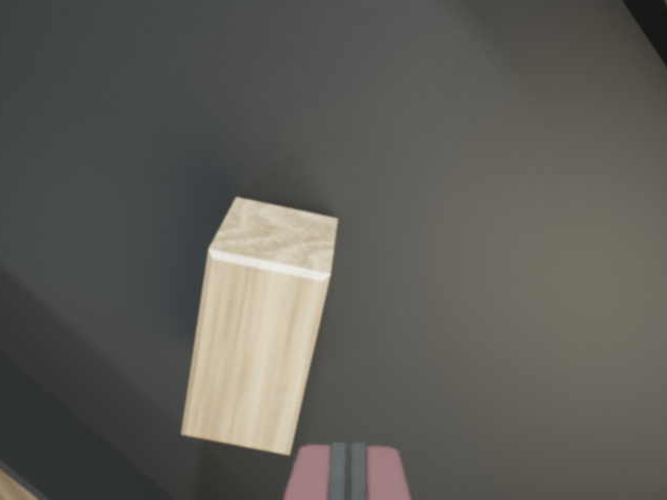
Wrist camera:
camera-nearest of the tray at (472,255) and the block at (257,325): block
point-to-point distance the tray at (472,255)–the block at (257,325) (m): 0.066
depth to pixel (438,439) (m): 0.221
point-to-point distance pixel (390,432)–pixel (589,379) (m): 0.062
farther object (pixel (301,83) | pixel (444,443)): pixel (444,443)
